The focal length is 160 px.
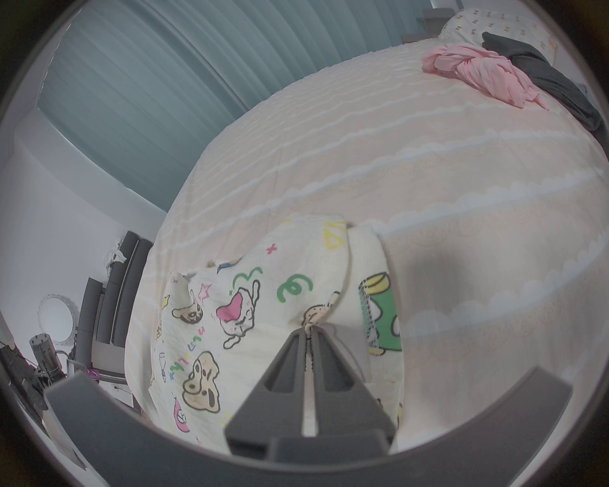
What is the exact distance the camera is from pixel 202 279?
147 mm

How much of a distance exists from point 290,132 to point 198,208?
0.293 metres

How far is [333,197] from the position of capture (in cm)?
16.5

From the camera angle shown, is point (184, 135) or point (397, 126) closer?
point (397, 126)

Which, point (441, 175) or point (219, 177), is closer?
point (441, 175)

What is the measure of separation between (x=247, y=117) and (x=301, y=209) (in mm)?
877

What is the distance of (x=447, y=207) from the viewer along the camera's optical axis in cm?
10.3

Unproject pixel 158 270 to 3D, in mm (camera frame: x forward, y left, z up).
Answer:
(351, 393, -72)

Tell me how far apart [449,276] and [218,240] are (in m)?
0.282

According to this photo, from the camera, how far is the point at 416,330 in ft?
0.274

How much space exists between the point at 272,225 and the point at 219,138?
3.358 ft

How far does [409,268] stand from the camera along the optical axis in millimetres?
102

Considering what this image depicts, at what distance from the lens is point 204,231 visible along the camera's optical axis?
0.290 metres

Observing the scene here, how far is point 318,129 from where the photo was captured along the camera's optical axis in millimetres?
255

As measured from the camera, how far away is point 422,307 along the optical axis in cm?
8.8

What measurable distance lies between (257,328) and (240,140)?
61.2 centimetres

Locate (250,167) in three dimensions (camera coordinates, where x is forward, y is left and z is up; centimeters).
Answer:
(31.7, 11.2, 16.0)

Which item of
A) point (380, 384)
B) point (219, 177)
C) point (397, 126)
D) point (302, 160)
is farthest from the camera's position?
point (219, 177)

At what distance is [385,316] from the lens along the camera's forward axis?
0.083 m

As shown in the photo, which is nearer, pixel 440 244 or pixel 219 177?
pixel 440 244

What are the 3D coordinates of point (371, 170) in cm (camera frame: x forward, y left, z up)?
(15.6, -7.1, 7.7)

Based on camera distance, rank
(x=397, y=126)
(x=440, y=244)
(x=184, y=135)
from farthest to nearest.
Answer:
(x=184, y=135), (x=397, y=126), (x=440, y=244)

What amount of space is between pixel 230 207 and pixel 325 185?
18.2cm
